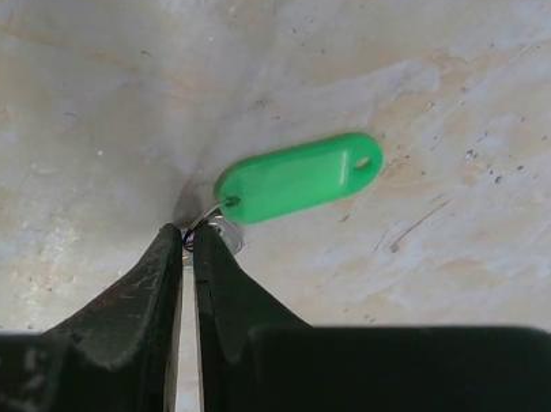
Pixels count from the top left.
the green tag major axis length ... 50 millimetres
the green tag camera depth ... 148 millimetres
